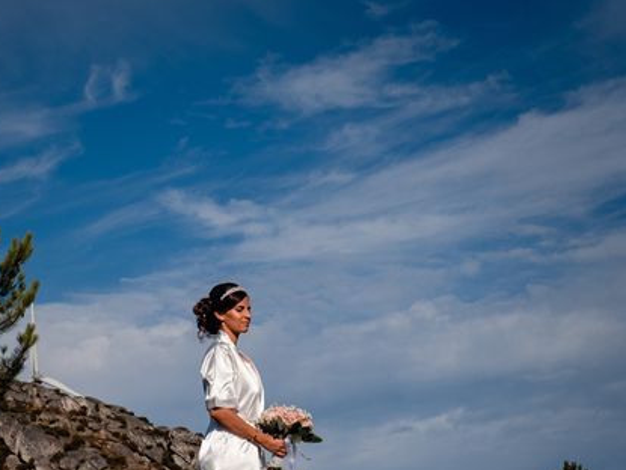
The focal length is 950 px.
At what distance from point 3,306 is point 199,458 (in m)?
25.9

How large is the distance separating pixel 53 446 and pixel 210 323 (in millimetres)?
44900

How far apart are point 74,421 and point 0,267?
26042mm

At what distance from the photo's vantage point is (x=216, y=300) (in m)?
6.99

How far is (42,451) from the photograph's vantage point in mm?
48031

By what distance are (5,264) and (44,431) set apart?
71.8ft

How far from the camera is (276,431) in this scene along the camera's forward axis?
7.39 m

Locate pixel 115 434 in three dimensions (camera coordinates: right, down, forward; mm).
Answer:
(-11322, 11430, 54433)

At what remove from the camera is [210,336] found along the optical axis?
7062 millimetres

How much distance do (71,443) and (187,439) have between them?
879cm

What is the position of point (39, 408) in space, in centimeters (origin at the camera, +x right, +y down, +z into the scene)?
(-1593, 1016, 5518)

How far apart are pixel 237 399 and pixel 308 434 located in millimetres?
977

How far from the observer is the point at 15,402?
5500 cm

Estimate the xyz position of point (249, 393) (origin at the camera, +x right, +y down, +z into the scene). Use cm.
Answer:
(-46, 116, 695)

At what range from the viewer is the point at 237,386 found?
6870mm

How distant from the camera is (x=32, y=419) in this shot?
173 feet

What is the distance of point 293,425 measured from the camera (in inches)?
293

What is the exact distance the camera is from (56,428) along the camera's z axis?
2054 inches
